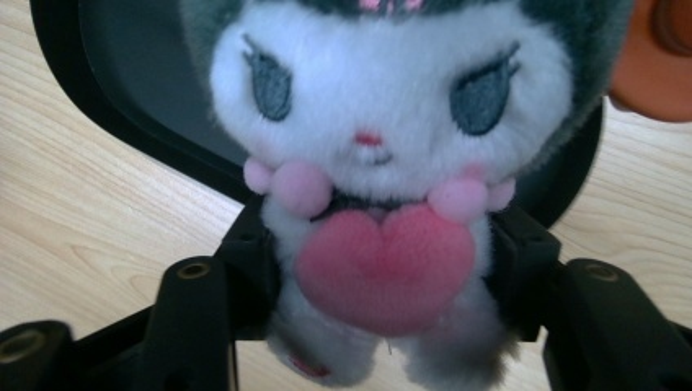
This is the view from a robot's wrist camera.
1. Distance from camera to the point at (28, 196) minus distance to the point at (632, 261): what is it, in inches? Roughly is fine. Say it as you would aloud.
two inches
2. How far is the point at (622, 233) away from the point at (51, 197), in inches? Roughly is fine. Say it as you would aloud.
fourteen inches
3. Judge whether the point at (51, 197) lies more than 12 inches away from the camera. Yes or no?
no
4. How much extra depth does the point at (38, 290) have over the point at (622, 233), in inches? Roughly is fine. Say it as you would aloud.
two inches
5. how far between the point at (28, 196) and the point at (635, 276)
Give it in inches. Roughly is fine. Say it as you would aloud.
fifteen inches
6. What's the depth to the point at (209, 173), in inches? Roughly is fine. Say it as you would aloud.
eight inches
